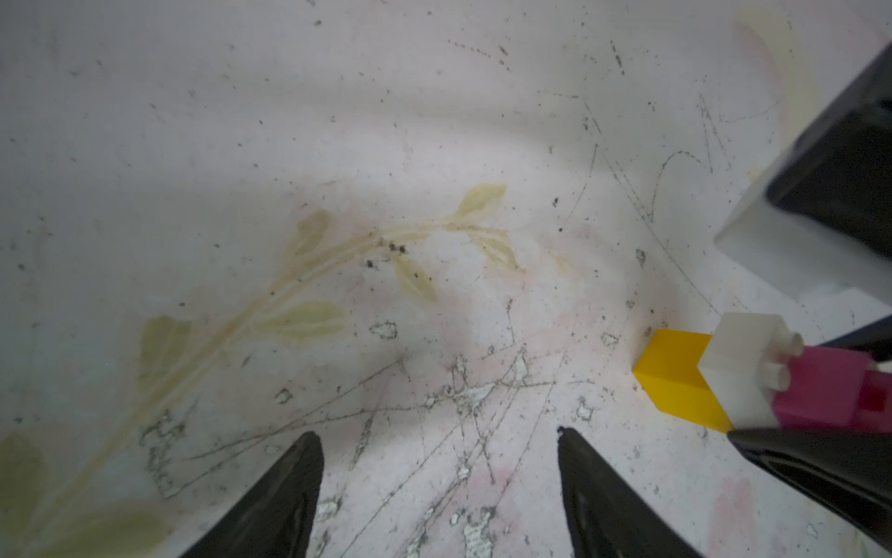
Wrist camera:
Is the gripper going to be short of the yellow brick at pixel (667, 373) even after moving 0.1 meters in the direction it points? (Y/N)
N

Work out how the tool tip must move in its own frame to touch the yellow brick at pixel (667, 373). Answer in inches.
The fingertips will meet the yellow brick at pixel (667, 373) after a gripper-frame move of 4.5 inches right, 1.0 inches down and 2.2 inches forward.

